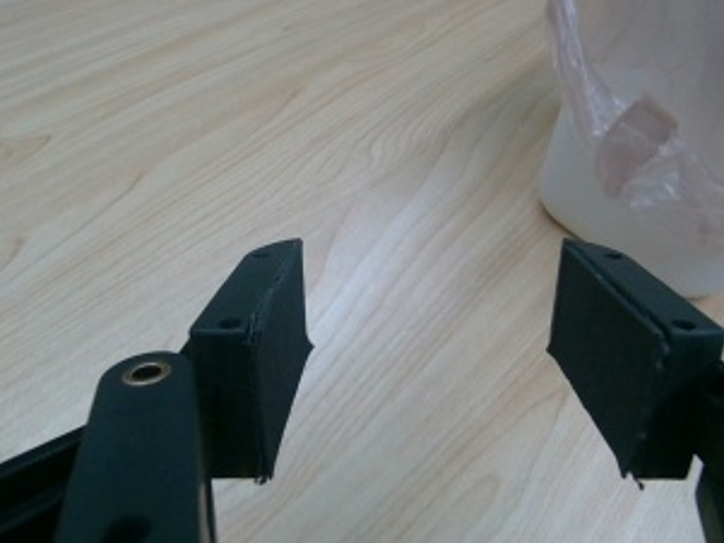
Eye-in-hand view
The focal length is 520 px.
The picture puts the point at <527, 171> at a depth of 29.0 cm.
The scene depth at the point at <145, 248> is 25.1 cm.
Taking depth into account, the point at <479, 484> and the point at <145, 191> are 21.3 cm apart.
The point at <479, 484> is at a depth of 18.7 cm.
In this image, the depth of the point at <422, 70> is roughly 34.9 cm.
The distance between the lens and the point at <376, 166> is 28.9 cm.
The distance from the point at <527, 171> to the point at <376, 166> is 8.6 cm.
